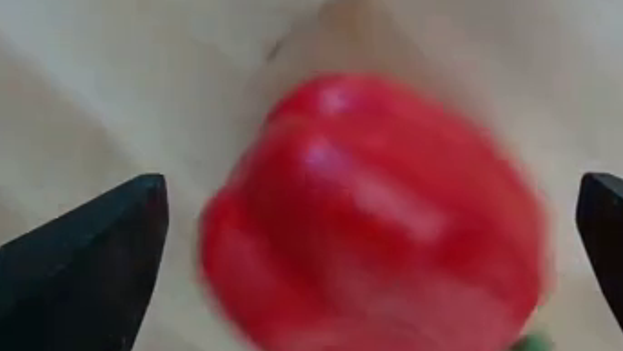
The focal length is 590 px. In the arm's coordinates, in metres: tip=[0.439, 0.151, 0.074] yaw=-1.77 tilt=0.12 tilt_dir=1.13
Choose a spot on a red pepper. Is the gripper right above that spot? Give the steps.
Red pepper: at (373, 220)
Spot straight below the gripper: (394, 102)
Gap right in the image ≈ -0.004 m
Gap up in the image ≈ -0.017 m
Image right, in the arm's axes = (cos(yaw), sin(yaw)) = (cos(-1.77), sin(-1.77)) = (-0.198, -0.980)
Image up, in the arm's axes = (-sin(yaw), cos(yaw)) = (0.980, -0.198)
Move = gap right · image right + gap up · image up = -0.004 · (-0.198, -0.980) + (-0.017) · (0.980, -0.198) = (-0.016, 0.007) m
Target = tip + move = (0.439, 0.151) + (-0.016, 0.007) = (0.423, 0.158) m
Length of the move = √((-0.016)² + 0.007²) = 0.017 m
Lined up (within 0.02 m)? 0.017 < 0.02, so yes
